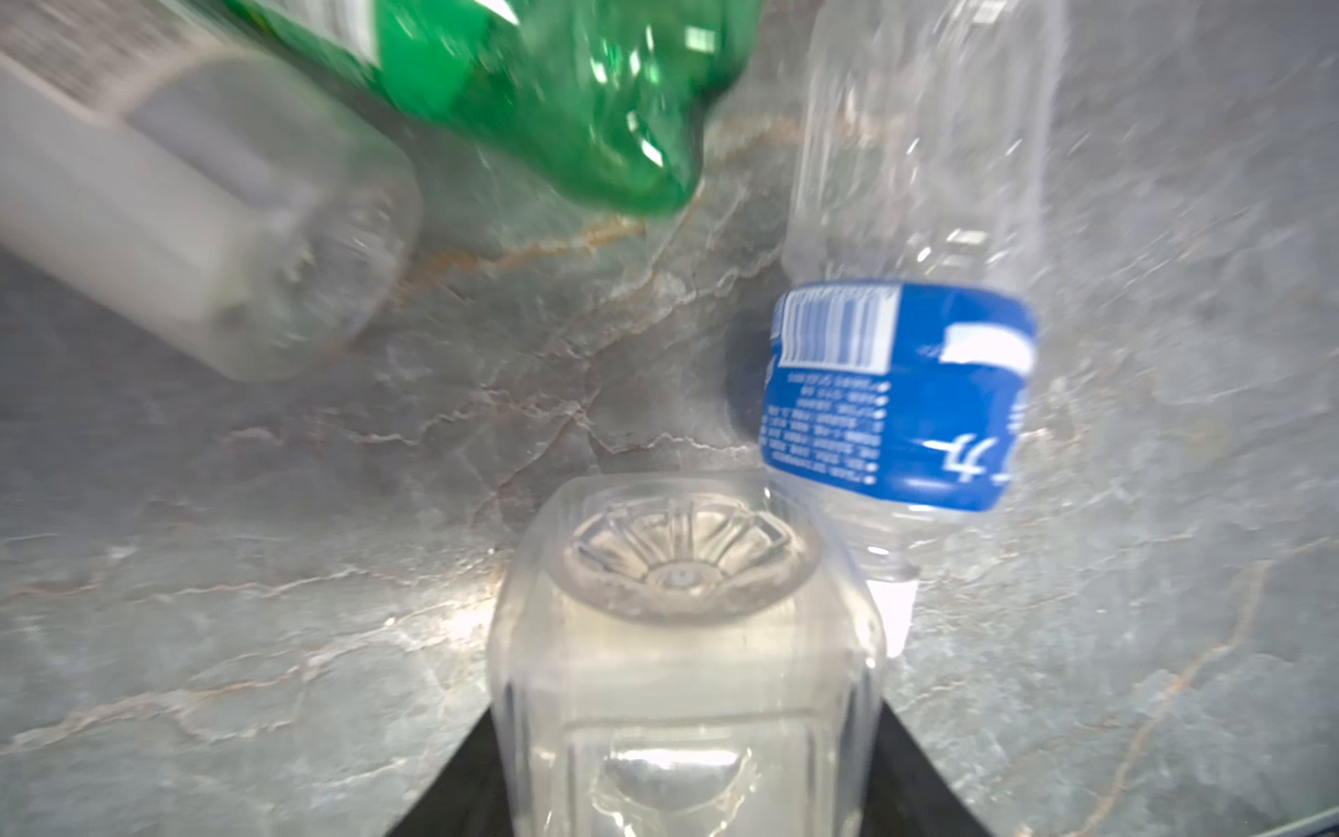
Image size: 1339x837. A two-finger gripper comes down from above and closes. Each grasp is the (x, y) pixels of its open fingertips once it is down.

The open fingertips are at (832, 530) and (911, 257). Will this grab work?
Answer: Yes

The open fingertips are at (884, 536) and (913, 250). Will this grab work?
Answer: Yes

